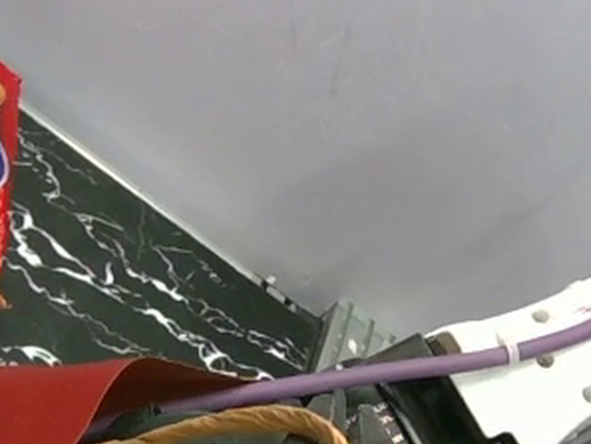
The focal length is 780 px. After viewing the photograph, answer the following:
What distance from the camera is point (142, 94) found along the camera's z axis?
28.73 inches

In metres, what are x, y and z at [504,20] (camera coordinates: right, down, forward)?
(0.165, -0.157, 0.626)

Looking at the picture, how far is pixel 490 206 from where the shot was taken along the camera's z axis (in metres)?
0.715

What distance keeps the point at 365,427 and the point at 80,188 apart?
60.2 centimetres

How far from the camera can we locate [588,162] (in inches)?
26.53

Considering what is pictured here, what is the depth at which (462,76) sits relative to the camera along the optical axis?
2.150 ft

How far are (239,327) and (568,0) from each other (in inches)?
14.98

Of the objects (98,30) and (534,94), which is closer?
(534,94)

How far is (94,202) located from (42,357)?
177 mm

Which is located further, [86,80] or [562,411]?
[86,80]

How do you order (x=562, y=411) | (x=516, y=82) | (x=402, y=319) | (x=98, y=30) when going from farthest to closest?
1. (x=402, y=319)
2. (x=98, y=30)
3. (x=516, y=82)
4. (x=562, y=411)

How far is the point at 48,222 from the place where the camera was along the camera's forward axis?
642mm

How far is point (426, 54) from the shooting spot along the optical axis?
0.652 meters

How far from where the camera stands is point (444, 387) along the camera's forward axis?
11.02 inches

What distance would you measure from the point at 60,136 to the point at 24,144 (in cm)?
4.1

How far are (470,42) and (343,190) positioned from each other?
0.178m

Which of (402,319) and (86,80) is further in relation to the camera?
(402,319)

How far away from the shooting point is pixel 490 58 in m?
0.644

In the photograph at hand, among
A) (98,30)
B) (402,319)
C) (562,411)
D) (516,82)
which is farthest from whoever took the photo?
(402,319)

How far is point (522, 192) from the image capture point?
70.1cm

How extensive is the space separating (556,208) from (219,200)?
31.6 centimetres

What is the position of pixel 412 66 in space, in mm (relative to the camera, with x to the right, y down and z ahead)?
(98, -127, 660)

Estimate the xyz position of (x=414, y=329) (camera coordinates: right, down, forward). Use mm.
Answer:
(126, 114, 813)
